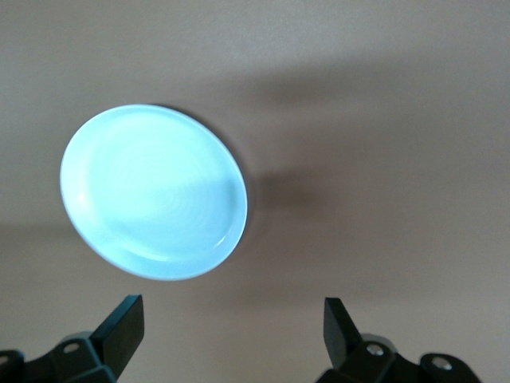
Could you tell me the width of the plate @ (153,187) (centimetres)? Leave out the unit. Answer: 18.9
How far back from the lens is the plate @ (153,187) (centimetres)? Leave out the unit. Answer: 31.4
